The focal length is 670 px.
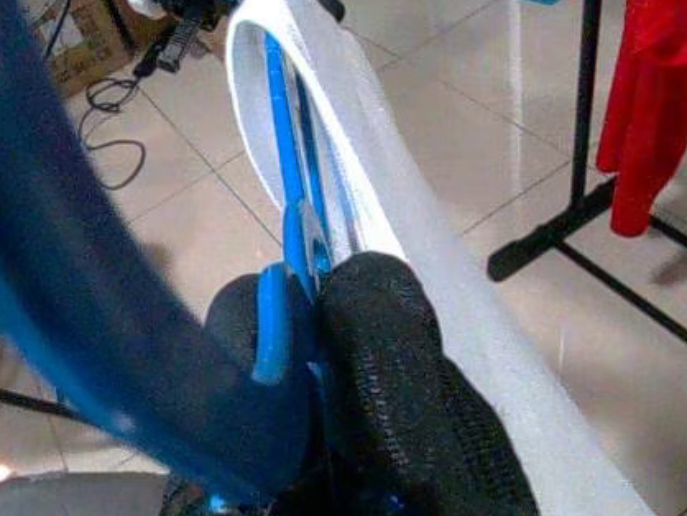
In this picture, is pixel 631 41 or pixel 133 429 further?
pixel 631 41

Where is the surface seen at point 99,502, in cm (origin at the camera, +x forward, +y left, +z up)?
(38.4, 14.5, -14.5)

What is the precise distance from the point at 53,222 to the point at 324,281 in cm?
4.4

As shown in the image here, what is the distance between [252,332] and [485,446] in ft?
0.08

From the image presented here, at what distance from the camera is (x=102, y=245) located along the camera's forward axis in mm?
54

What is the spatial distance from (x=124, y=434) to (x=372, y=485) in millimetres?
23

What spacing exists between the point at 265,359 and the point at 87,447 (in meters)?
1.24

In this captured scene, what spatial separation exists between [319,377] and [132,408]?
0.02 metres

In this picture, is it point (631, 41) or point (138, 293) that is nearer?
point (138, 293)

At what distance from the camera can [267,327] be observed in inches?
2.73

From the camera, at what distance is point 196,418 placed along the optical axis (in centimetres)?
6.0

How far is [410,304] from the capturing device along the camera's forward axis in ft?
0.25

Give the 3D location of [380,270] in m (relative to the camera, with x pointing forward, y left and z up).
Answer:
(0.084, -0.004, -0.002)

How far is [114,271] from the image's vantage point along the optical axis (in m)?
0.06

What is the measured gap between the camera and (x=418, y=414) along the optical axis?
0.06 meters

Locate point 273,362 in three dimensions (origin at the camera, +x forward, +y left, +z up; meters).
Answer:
(0.064, 0.007, -0.010)

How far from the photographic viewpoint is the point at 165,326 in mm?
60

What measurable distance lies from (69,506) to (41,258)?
0.38 meters

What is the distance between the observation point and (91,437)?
1.18 meters

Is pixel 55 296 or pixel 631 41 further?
pixel 631 41

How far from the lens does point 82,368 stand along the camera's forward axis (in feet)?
0.17
